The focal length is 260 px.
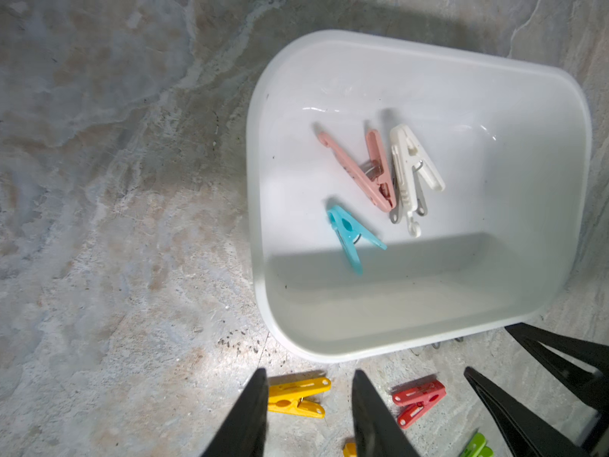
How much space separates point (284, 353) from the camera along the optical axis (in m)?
0.211

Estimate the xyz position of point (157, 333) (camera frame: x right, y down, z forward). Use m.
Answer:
(-0.104, 0.070, 0.182)

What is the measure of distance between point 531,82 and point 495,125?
57mm

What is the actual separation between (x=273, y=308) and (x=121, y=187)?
12.2 cm

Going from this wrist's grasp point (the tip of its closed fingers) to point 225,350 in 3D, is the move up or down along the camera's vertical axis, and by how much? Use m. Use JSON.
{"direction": "down", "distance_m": 0.035}

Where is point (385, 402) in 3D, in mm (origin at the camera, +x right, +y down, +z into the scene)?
(80, 160, 246)

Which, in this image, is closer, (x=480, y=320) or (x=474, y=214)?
(x=480, y=320)

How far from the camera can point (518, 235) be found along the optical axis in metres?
0.232

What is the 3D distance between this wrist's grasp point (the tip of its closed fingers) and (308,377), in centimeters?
14.3

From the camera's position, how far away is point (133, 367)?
0.593 ft

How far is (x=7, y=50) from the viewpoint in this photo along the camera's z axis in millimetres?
145

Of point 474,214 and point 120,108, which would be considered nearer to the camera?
point 120,108

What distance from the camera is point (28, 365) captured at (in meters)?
0.164

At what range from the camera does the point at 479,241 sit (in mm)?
249

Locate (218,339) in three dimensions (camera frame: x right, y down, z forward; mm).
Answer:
(-65, 79, 194)

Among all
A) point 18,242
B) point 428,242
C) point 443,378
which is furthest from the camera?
point 443,378

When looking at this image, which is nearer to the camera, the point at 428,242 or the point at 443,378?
the point at 428,242

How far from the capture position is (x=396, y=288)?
0.225m

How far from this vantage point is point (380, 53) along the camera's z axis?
0.138 meters

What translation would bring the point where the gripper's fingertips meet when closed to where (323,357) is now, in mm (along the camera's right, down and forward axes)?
(9, 16, 49)

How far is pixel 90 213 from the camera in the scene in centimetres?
16.3

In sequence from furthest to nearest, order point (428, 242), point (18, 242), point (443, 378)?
point (443, 378) > point (428, 242) > point (18, 242)

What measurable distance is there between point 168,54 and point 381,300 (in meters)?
0.221

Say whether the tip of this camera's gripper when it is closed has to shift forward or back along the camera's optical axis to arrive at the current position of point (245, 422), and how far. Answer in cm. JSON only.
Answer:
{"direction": "back", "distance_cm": 2.7}

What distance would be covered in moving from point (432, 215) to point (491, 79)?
103mm

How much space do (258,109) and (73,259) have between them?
0.148m

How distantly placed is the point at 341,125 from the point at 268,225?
90 millimetres
